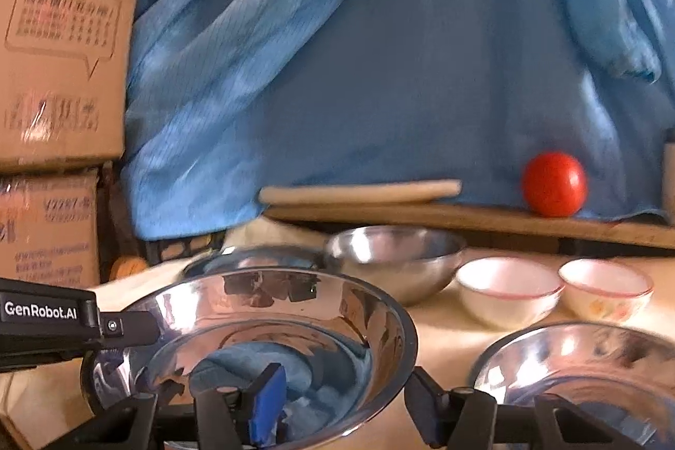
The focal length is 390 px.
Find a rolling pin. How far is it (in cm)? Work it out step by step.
Position in the image: (361, 190)
Edge pixels: (258, 198), (461, 189)
Span in pixels = sqrt((461 - 258)^2 + (198 - 189)^2) = 203 px
True span: about 24.0 cm
Distance = focal length * true span / span in pixels = 390 * 24.0 / 203 = 46.1 cm
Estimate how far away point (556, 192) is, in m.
0.326
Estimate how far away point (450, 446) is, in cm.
6.8
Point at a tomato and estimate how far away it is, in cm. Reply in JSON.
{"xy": [554, 184], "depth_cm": 32.7}
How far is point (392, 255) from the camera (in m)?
0.362
